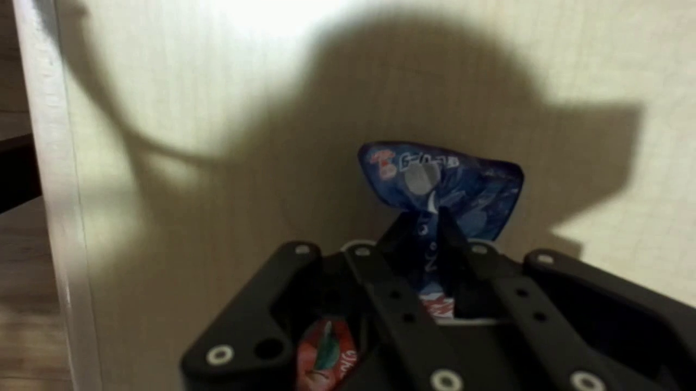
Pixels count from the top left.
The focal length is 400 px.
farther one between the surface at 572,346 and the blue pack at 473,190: the blue pack at 473,190
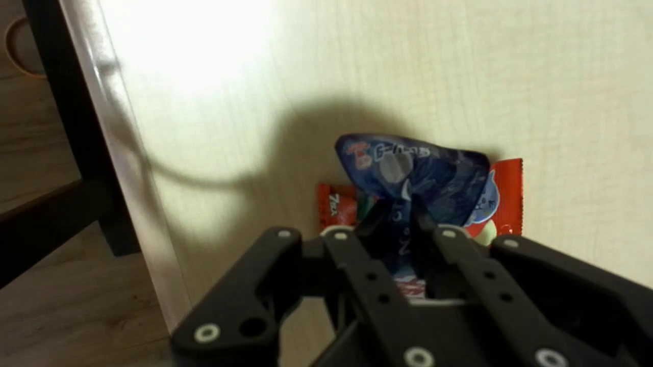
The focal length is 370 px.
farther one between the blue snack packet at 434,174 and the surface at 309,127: the surface at 309,127
